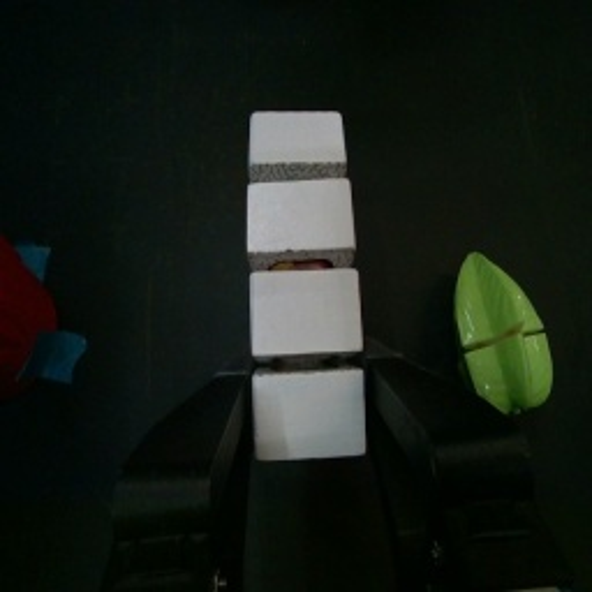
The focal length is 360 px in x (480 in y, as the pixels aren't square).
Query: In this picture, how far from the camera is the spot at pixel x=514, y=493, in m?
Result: ~0.073 m
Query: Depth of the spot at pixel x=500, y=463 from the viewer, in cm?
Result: ~7.3 cm
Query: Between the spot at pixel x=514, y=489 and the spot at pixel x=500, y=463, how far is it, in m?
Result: ~0.005 m
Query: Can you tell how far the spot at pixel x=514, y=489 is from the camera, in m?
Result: ~0.073 m
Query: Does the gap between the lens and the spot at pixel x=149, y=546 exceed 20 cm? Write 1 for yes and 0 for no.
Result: 0
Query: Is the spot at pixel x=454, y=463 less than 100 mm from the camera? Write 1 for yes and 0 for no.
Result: 1
